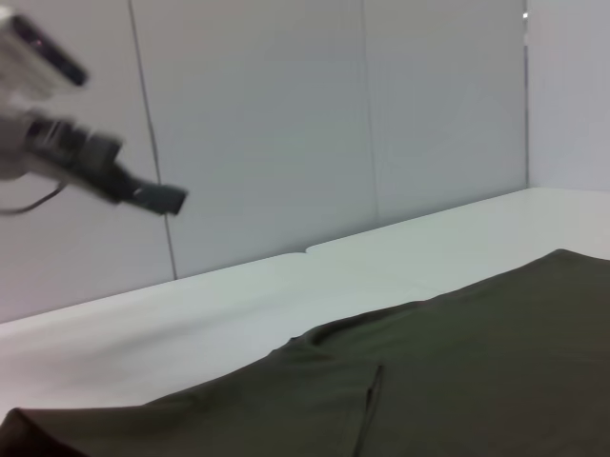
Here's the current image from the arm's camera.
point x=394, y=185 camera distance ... 104.8cm
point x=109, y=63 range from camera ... 76.6cm
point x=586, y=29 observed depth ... 103.6cm
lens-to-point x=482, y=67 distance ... 109.9cm
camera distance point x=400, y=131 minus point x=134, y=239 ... 22.8cm
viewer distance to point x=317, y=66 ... 92.8cm
